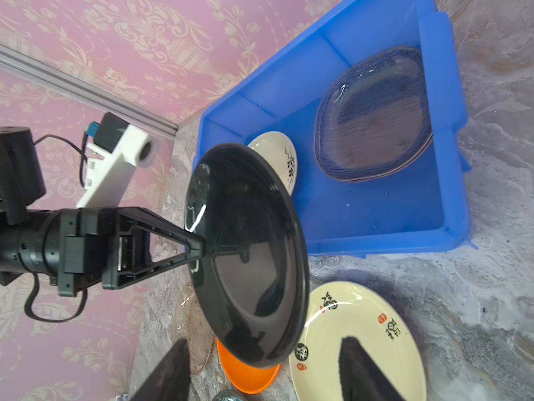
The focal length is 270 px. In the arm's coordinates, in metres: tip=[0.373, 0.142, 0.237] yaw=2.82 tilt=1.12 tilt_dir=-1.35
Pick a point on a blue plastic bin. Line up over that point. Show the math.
Blue plastic bin: pixel (404, 211)
Going straight down, the gripper lands at: (448, 336)
Offset right in the image: about -0.011 m
Offset up in the image: about 0.109 m
Image right, in the arm's axes = (cos(yaw), sin(yaw)) = (cos(2.82), sin(2.82)) = (-0.949, 0.316)
Image up, in the arm's axes = (-sin(yaw), cos(yaw)) = (-0.316, -0.949)
Move = offset right * image right + offset up * image up = -0.011 * (-0.949, 0.316) + 0.109 * (-0.316, -0.949) = (-0.024, -0.107) m
New position = tip + move = (0.373, 0.142) + (-0.024, -0.107) = (0.349, 0.035) m
Distance to move = sqrt((-0.024)^2 + (-0.107)^2) = 0.110 m
Already lined up (within 0.02 m)? 0.110 >= 0.02, so no
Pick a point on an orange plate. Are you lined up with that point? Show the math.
Orange plate: pixel (251, 379)
Going straight down, the gripper lands at: (448, 336)
Offset right in the image: about -0.252 m
Offset up in the image: about -0.054 m
Image right, in the arm's axes = (cos(yaw), sin(yaw)) = (cos(2.82), sin(2.82)) = (-0.949, 0.316)
Image up, in the arm's axes = (-sin(yaw), cos(yaw)) = (-0.316, -0.949)
Move = offset right * image right + offset up * image up = -0.252 * (-0.949, 0.316) + (-0.054) * (-0.316, -0.949) = (0.256, -0.028) m
New position = tip + move = (0.373, 0.142) + (0.256, -0.028) = (0.629, 0.114) m
Distance to move = sqrt(0.256^2 + (-0.028)^2) = 0.258 m
Lined up (within 0.02 m)? 0.258 >= 0.02, so no
